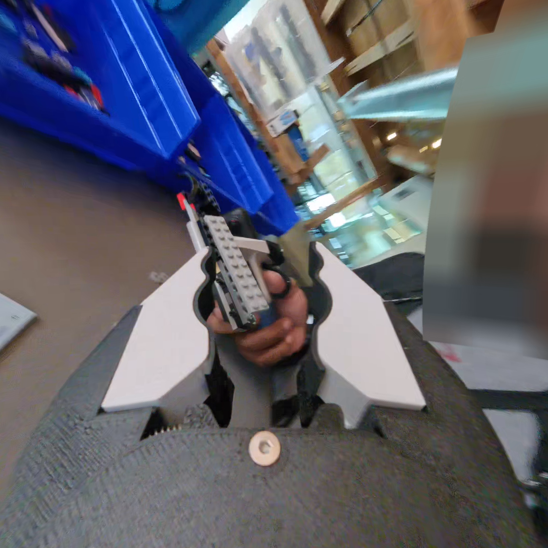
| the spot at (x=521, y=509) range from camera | 4.7 centimetres |
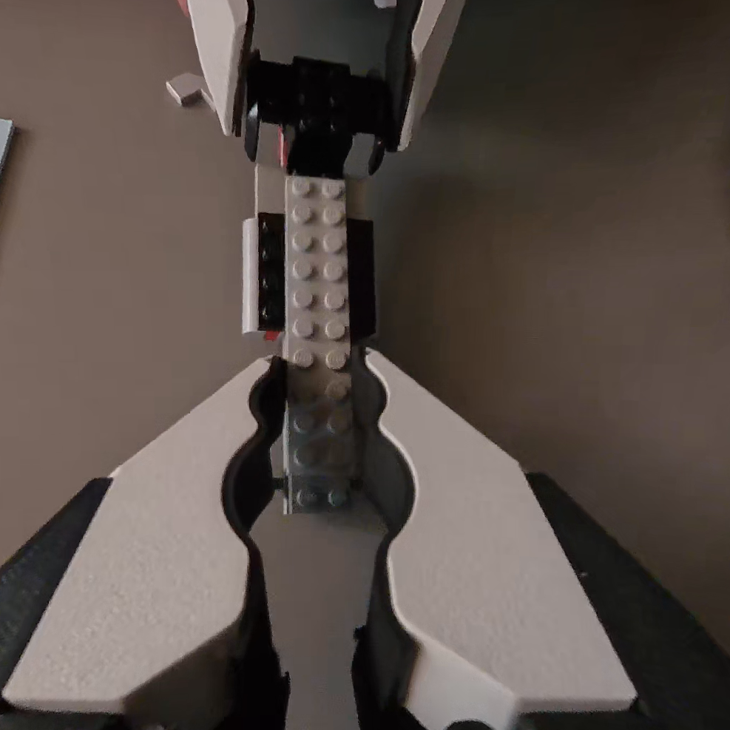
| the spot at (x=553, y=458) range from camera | 18.2 centimetres |
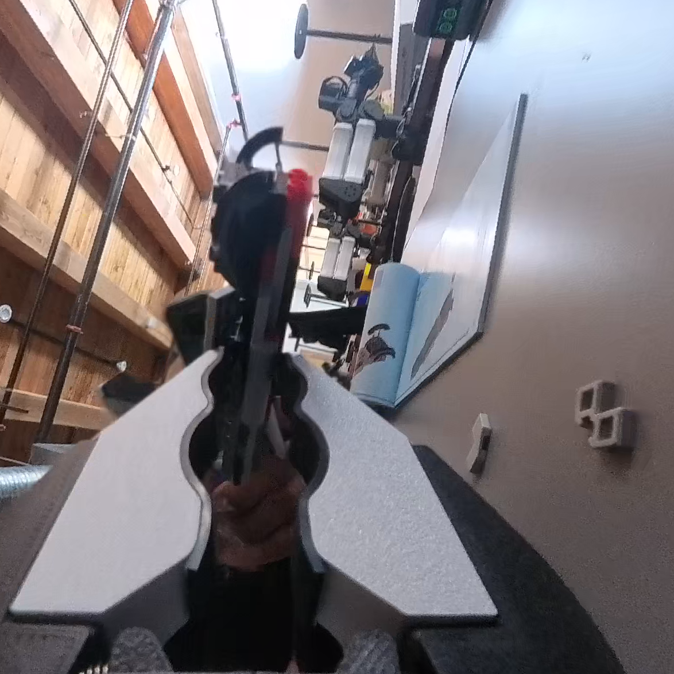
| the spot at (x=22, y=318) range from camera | 337.3 centimetres |
